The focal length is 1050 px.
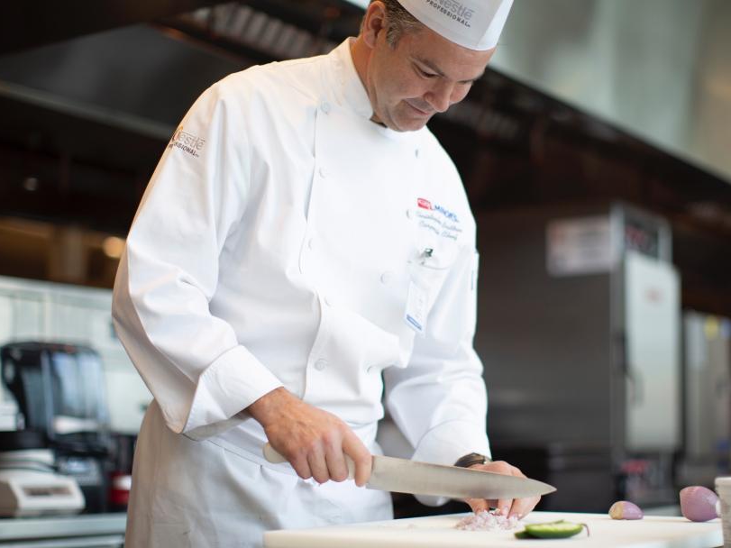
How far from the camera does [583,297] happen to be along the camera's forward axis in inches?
176

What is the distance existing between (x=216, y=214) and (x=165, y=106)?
1.95m

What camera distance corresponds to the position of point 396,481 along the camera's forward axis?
4.43 feet

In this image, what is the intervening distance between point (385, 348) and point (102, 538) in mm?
1292

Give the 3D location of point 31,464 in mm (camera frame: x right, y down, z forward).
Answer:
(-841, 480, 2678)

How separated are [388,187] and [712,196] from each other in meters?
3.30

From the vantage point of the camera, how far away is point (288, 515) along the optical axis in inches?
59.7

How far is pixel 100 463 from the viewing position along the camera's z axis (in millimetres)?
2950

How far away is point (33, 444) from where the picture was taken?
8.84 ft

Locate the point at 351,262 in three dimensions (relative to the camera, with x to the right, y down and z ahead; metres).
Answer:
(-0.02, -0.02, 1.62)

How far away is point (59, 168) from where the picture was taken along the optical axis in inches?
157

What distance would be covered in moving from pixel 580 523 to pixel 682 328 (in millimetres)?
4610

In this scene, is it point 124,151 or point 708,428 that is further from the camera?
point 708,428

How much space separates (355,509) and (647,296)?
3.21m

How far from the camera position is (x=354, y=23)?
2.86 metres

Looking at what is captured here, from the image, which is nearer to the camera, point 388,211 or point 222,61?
point 388,211

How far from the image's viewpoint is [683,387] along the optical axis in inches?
222

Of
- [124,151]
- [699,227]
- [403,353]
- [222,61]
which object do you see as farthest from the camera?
[699,227]

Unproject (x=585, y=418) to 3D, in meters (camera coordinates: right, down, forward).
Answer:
(0.93, 0.61, 4.42)

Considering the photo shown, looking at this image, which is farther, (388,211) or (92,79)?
(92,79)

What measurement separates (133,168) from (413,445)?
8.44ft

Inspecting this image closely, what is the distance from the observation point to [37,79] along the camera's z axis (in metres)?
3.16

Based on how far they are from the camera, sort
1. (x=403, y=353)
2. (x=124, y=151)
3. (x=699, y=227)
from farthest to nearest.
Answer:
(x=699, y=227)
(x=124, y=151)
(x=403, y=353)
